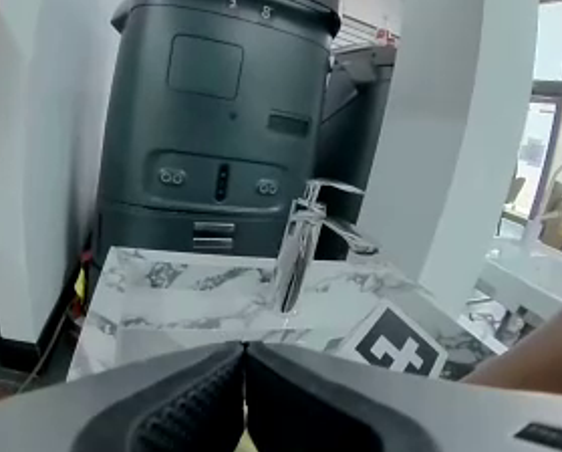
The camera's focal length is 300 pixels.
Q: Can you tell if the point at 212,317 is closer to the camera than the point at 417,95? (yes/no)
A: yes
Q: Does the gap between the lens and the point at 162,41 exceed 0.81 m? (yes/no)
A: no
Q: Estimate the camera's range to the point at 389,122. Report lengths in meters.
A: About 0.672 m from the camera.
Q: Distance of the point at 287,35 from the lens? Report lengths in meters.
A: I'd estimate 0.624 m.
